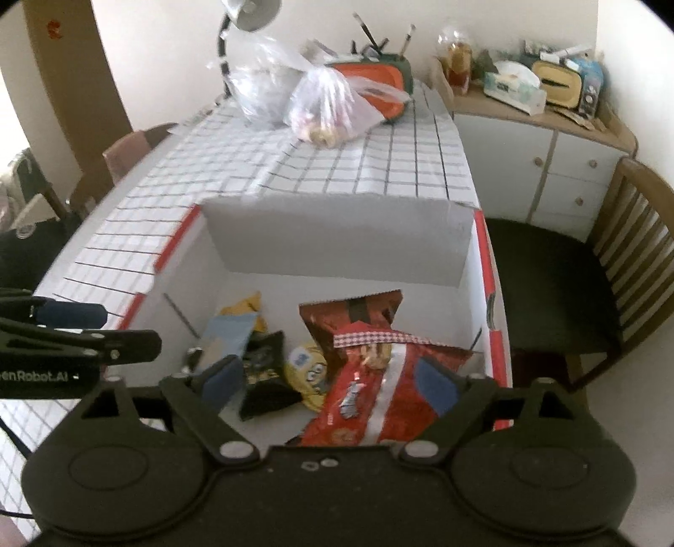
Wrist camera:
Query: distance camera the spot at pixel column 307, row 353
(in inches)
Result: Looks like 11.0 in.
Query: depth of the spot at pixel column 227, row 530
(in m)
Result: The camera is 0.035 m from the spot at pixel column 227, row 530.
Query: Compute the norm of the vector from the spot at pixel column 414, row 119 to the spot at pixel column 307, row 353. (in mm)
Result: I get 592 mm.
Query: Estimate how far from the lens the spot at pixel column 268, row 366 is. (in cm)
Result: Approximately 25.9 cm.
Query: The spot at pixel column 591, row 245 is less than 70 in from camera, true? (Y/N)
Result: Y
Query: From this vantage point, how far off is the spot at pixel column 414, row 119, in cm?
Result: The camera is 61.8 cm from the spot at pixel column 414, row 119.
